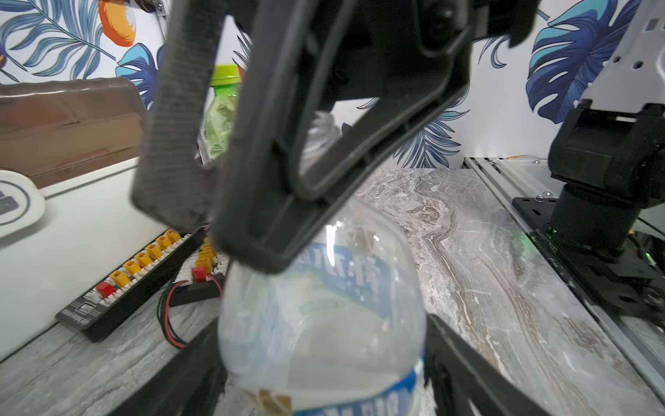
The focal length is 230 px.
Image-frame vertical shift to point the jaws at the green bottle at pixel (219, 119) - up
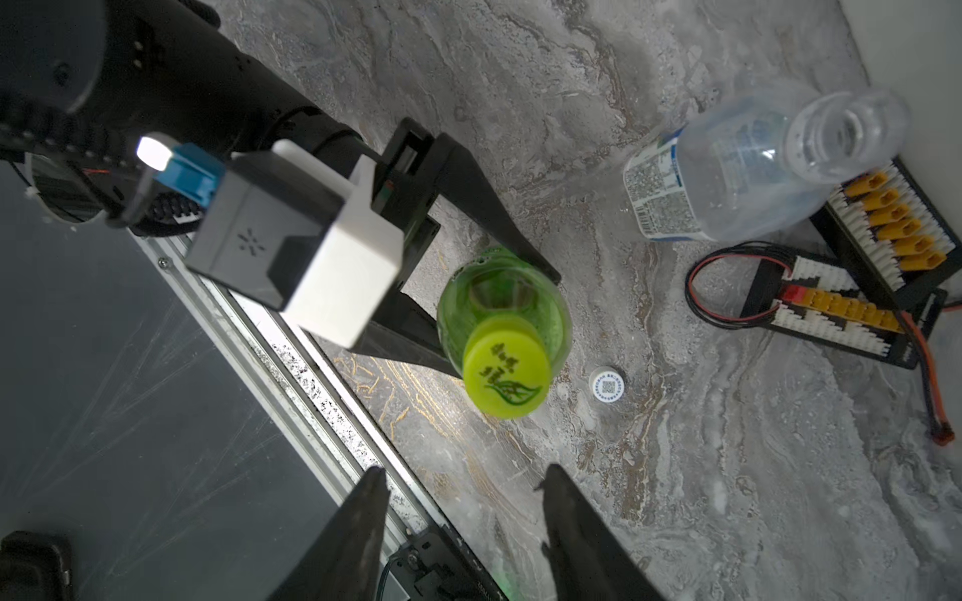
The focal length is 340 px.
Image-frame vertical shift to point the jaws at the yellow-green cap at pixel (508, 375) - up
